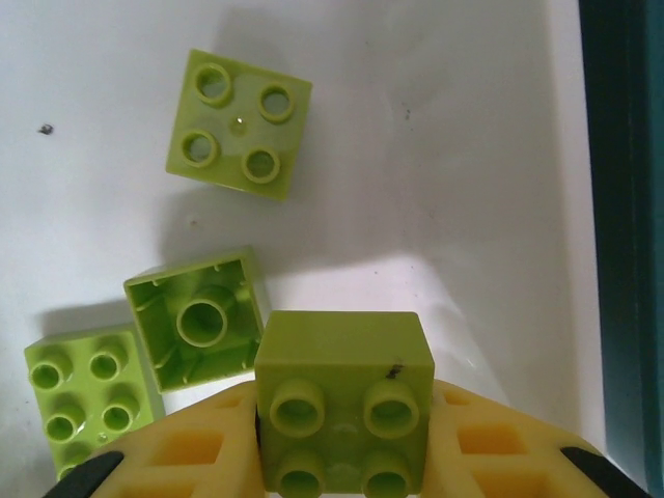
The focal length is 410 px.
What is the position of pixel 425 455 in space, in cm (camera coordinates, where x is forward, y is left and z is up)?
(6.0, -1.4, -3.1)

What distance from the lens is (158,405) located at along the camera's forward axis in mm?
126

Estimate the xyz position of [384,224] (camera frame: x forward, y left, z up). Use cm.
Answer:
(12.7, -1.5, 0.8)

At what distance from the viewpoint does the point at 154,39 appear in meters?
0.115

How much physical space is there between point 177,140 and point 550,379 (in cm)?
14.1

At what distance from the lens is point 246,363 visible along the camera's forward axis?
4.48 inches

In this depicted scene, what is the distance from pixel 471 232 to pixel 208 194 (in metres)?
0.084

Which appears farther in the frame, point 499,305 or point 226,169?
point 499,305

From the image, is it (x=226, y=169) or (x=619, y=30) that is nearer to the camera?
(x=226, y=169)

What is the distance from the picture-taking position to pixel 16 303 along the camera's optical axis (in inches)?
4.73

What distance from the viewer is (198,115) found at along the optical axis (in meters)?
0.101

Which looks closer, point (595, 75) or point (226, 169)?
point (226, 169)

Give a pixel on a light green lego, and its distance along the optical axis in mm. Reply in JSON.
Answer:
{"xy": [344, 398], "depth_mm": 70}

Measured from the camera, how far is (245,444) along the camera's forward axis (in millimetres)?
65

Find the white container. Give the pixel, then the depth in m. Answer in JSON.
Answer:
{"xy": [446, 156], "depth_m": 0.126}

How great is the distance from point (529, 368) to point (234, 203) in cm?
11.5

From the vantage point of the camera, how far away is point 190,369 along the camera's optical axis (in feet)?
0.381

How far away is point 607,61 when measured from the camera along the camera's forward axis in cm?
12.7

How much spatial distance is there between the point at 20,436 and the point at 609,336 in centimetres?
19.5
